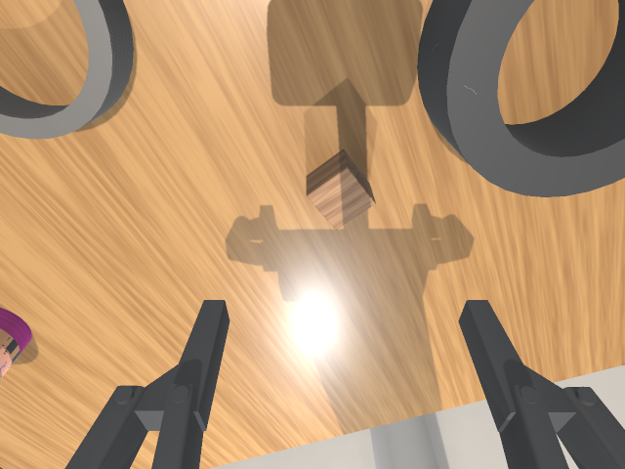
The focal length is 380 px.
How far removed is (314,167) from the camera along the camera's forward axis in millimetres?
219

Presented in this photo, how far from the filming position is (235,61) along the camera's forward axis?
0.616 feet

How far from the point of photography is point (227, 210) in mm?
234

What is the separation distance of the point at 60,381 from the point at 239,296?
0.190 metres

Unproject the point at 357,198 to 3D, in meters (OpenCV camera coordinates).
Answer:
(0.024, -0.019, 0.200)

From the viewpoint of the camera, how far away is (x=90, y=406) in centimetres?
34.4

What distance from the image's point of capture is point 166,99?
197 millimetres

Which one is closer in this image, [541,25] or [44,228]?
[541,25]

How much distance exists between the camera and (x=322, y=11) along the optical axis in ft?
0.579

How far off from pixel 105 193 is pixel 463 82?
0.203 meters

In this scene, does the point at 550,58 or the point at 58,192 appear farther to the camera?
the point at 58,192

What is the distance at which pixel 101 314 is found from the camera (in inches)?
11.04

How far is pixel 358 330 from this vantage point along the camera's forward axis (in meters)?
0.294

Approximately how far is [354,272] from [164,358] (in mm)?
174

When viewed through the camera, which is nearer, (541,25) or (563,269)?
(541,25)

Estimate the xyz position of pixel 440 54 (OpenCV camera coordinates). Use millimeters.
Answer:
(53, -74, 154)

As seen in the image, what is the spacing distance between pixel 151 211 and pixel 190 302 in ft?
0.253

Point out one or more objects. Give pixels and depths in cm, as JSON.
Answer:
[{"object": "block", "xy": [339, 190], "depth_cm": 19.7}]
